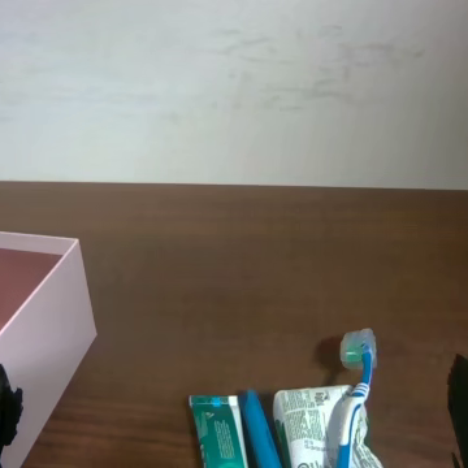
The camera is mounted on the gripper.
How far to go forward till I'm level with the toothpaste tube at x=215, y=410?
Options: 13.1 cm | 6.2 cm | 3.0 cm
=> 13.1 cm
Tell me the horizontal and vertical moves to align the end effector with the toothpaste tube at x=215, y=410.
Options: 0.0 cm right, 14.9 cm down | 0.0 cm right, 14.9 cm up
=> 0.0 cm right, 14.9 cm down
